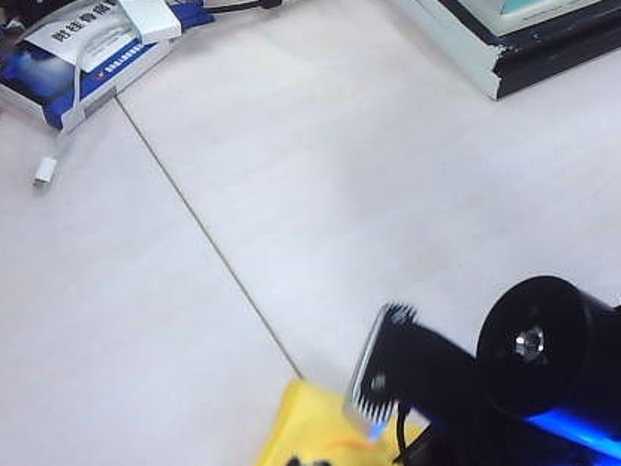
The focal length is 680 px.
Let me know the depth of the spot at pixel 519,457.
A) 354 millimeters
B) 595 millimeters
A
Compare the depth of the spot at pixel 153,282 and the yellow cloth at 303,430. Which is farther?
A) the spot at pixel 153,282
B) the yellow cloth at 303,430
A
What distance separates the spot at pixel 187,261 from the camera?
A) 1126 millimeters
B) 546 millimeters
B
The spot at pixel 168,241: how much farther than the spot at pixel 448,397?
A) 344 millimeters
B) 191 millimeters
B
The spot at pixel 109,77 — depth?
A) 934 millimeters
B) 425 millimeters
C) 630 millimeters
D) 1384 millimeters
C
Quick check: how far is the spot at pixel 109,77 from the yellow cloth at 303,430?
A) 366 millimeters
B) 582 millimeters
A
